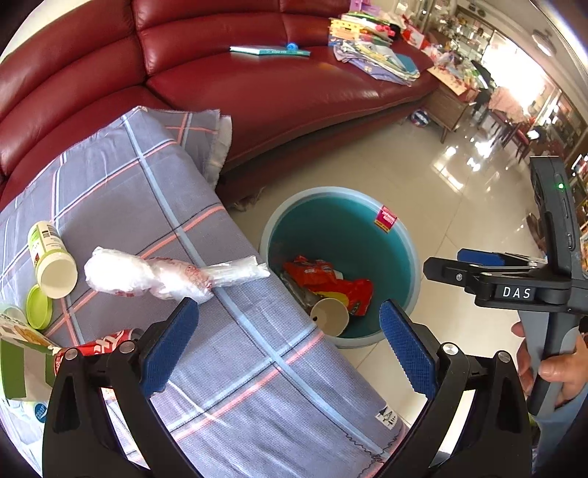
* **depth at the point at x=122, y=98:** 48.9 cm
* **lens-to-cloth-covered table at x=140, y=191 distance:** 23.2 cm
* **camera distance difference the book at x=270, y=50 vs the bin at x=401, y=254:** 30.5 cm
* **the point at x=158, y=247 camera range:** 20.4 cm
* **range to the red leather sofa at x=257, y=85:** 53.1 cm
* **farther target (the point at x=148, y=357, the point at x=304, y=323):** The point at x=304, y=323
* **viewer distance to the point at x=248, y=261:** 18.3 cm
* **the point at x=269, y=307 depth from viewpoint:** 19.3 cm
